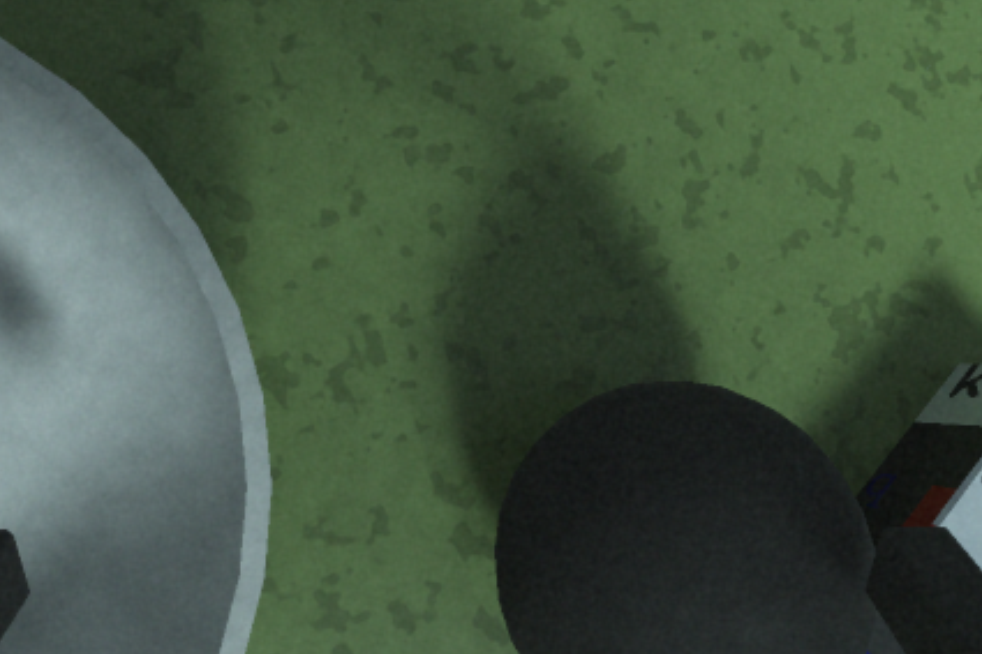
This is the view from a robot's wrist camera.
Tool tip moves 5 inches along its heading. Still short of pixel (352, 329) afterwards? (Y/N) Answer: N
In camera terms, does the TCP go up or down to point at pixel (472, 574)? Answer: Down
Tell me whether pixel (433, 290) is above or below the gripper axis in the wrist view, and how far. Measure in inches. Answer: Up: 0.4 inches
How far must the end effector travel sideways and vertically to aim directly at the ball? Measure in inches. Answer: Right: 1.2 inches, down: 0.0 inches
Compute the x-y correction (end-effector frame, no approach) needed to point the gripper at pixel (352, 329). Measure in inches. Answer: Left: 0.7 inches, up: 0.2 inches
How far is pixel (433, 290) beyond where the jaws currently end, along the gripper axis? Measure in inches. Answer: 2.4 inches
